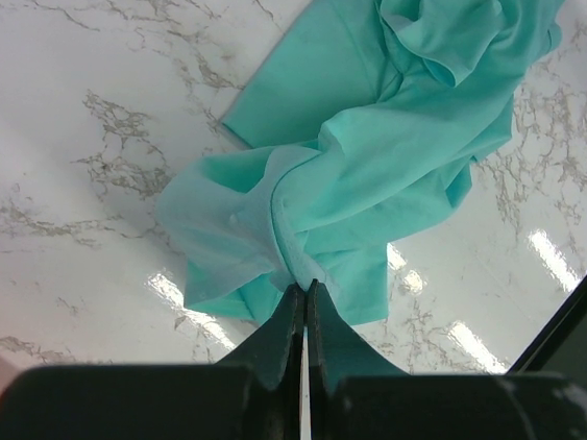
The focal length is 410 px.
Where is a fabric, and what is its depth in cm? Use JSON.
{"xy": [368, 113], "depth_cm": 31.1}
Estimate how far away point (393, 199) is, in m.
0.33
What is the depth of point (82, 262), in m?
0.32
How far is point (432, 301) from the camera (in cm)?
41.7
